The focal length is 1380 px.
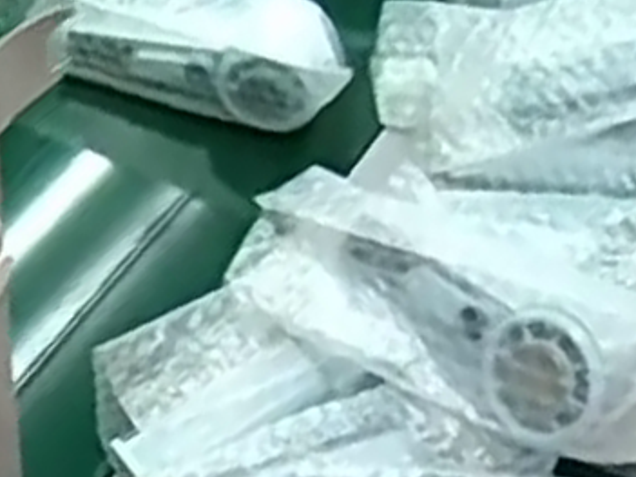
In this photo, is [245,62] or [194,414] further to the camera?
[245,62]

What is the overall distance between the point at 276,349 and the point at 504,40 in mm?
211

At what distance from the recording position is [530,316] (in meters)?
0.590

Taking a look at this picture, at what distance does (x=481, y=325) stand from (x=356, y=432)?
0.233ft

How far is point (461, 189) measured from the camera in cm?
72.6

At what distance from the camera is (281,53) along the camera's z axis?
30.59 inches

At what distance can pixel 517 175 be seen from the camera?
2.391 feet

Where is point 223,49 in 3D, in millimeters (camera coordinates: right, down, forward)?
(-53, -106, 777)

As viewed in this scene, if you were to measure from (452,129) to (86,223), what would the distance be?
31.1 centimetres

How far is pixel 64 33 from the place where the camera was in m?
0.792

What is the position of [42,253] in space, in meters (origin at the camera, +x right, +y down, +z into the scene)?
(-0.191, 0.010, 0.949)

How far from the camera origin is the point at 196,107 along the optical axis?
803 millimetres

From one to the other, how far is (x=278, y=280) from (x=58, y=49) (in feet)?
0.827

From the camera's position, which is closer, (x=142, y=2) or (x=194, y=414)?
(x=194, y=414)

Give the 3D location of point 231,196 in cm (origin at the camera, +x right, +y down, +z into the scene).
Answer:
(-5.4, -2.6, 85.8)

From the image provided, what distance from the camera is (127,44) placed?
784 millimetres

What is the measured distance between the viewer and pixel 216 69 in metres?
0.782

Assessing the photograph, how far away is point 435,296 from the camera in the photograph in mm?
621

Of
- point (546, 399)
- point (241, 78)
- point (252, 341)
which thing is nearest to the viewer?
point (546, 399)

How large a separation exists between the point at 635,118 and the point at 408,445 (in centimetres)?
20.7

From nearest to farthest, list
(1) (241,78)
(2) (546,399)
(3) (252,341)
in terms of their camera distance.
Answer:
(2) (546,399), (3) (252,341), (1) (241,78)

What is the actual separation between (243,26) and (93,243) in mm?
237

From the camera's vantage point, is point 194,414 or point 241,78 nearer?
point 194,414
